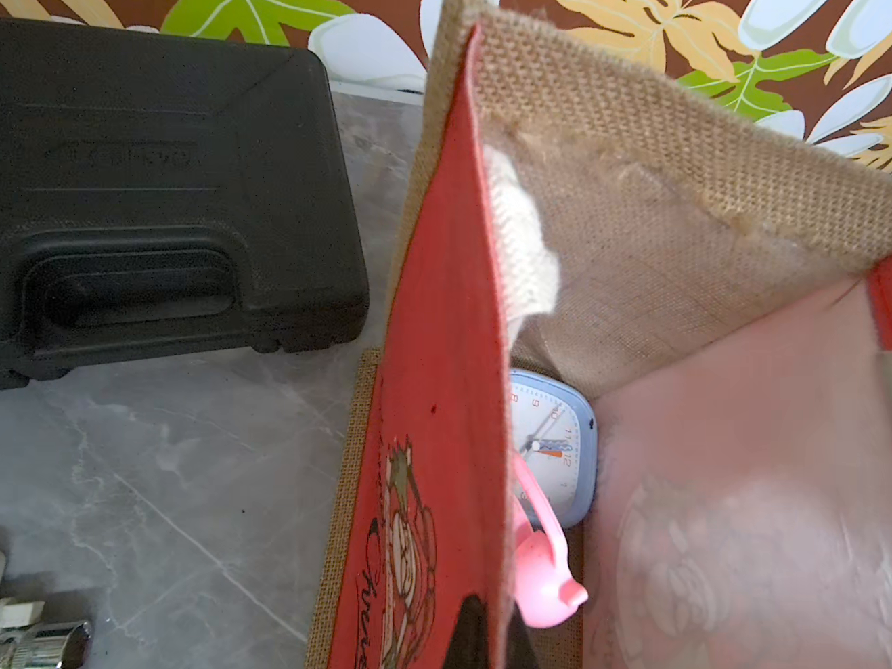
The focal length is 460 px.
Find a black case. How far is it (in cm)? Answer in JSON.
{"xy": [94, 189], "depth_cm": 23.4}
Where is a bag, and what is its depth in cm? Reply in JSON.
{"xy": [843, 613], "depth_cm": 16.2}
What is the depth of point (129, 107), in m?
0.256
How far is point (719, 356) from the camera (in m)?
0.227
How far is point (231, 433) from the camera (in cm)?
27.7
